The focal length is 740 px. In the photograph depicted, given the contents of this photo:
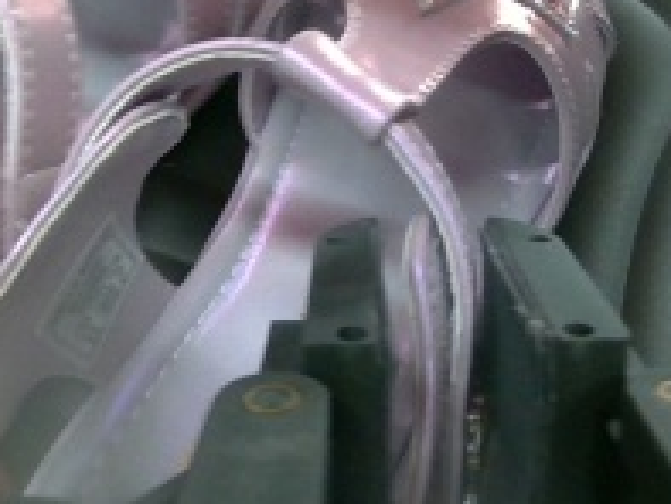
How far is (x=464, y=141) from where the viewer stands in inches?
5.11

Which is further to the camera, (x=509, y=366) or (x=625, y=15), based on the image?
(x=625, y=15)

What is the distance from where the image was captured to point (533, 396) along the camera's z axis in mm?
75

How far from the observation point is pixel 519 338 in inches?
3.14

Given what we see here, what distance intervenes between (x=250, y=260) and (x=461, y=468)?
0.154ft

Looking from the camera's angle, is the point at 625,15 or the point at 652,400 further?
the point at 625,15

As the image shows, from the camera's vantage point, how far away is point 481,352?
0.091 meters

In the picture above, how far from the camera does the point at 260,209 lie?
0.120m

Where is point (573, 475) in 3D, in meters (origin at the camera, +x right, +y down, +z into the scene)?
(0.024, 0.023, 0.074)

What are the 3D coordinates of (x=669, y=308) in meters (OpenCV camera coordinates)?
(0.072, 0.012, 0.157)

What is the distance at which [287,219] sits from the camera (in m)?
0.118

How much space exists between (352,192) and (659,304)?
82 mm

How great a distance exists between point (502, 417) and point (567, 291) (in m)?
0.016

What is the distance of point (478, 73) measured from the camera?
133 mm

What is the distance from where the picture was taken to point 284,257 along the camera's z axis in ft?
0.378

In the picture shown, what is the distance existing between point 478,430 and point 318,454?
34 mm

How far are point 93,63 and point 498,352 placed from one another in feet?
0.340

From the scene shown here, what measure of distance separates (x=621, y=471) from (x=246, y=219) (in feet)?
0.227

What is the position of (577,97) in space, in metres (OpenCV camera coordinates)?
(0.043, -0.028, 0.130)

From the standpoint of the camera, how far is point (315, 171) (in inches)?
4.76
